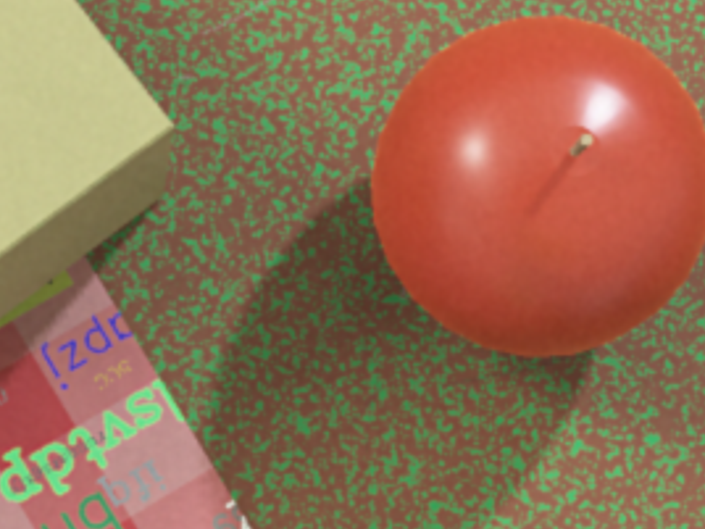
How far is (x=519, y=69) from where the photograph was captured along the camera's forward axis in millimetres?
477

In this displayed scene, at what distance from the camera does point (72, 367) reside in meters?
0.520

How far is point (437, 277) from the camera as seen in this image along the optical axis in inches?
19.01

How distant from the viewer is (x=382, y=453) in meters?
0.525

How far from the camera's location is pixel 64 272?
52.4 cm

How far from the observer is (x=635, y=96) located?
18.82 inches
